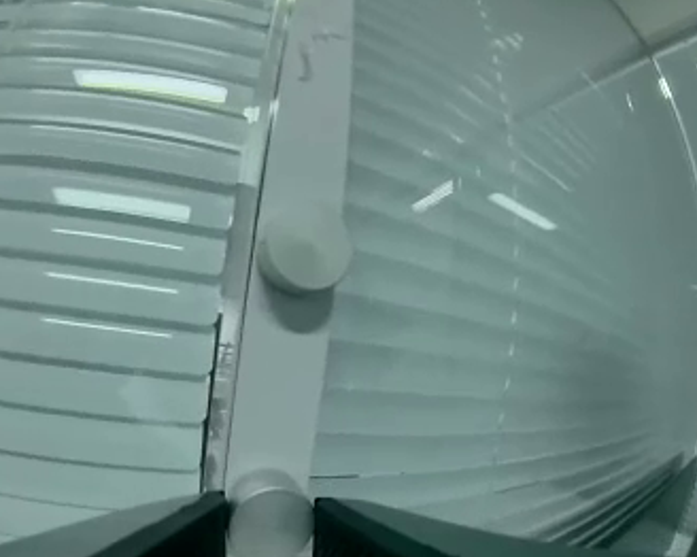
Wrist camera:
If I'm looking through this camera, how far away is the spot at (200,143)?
13.1 cm
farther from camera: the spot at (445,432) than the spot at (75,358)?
yes
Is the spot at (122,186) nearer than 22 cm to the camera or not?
yes
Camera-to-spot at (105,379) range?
9.5 cm
